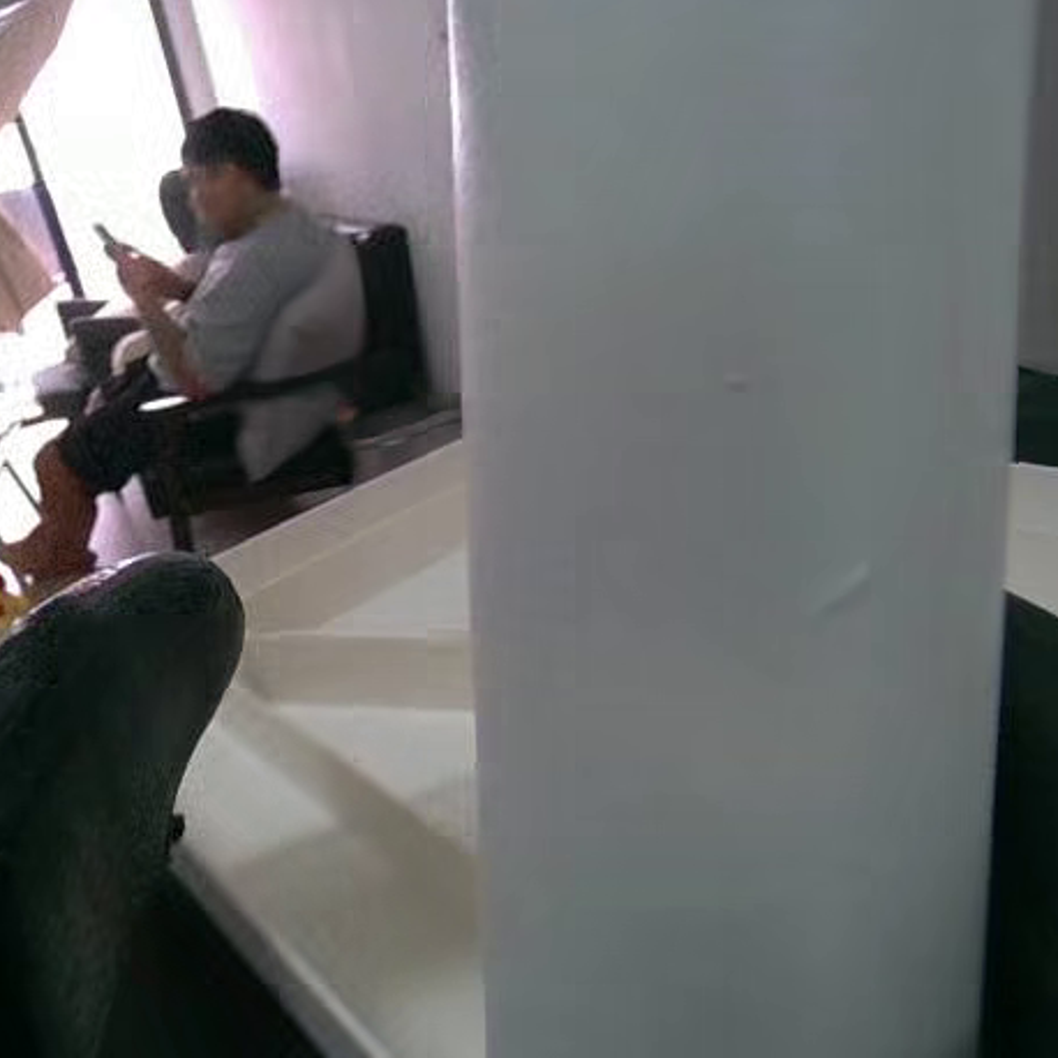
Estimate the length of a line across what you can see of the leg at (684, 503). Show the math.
Actual size ≈ 3.5 cm
Opposite edges: (470, 503), (1006, 503)
Size in pixels = 1006 − 470 = 536 px
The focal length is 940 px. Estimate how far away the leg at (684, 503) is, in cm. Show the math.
Distance from the camera = focal length × actual size / size in pixels = 940 × 3.5 / 536 = 6.1 cm
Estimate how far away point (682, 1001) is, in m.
0.062
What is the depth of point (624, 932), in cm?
6.3
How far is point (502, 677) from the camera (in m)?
0.064
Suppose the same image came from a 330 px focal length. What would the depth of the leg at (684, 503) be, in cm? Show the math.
Distance from the camera = focal length × actual size / size in pixels = 330 × 3.5 / 536 = 2.2 cm
